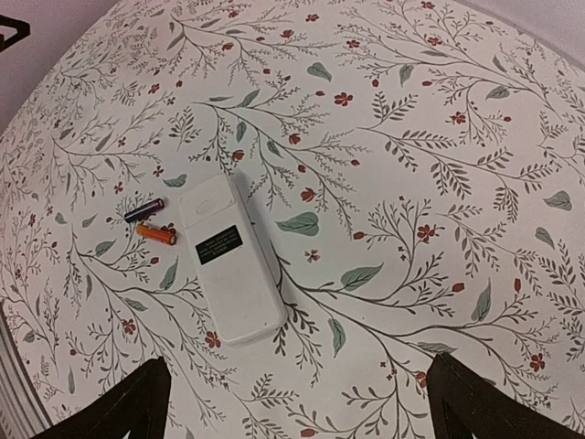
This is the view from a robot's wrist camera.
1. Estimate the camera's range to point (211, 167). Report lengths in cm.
27.8 centimeters.
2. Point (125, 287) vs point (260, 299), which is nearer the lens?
Point (260, 299).
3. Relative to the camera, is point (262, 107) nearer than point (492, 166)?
No.
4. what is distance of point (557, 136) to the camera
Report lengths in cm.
21.5 centimeters.
